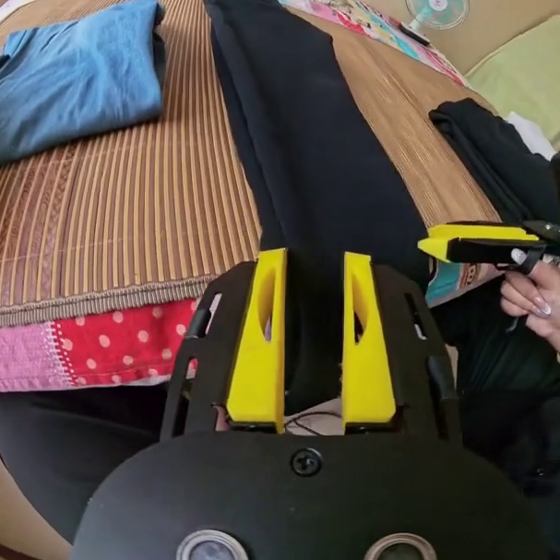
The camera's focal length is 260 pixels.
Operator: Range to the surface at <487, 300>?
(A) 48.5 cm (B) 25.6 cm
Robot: (A) 48.5 cm
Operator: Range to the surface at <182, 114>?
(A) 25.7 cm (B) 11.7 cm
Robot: (A) 25.7 cm
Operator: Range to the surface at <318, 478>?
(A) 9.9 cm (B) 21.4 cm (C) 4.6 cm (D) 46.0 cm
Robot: (C) 4.6 cm
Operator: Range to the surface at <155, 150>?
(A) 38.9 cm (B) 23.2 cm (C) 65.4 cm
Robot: (B) 23.2 cm
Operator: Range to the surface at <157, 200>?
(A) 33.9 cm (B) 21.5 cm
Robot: (B) 21.5 cm
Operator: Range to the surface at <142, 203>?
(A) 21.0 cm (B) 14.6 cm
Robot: (A) 21.0 cm
